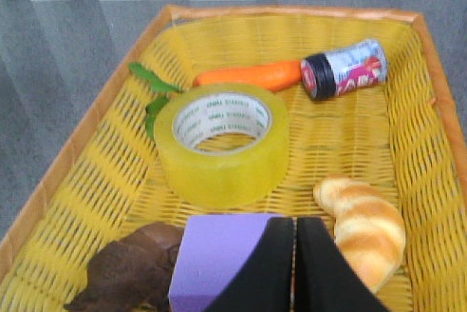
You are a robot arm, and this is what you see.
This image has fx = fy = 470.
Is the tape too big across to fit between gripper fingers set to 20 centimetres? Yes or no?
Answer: No.
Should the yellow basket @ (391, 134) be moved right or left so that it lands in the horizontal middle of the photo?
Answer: Left.
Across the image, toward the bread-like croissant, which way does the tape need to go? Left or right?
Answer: Right.
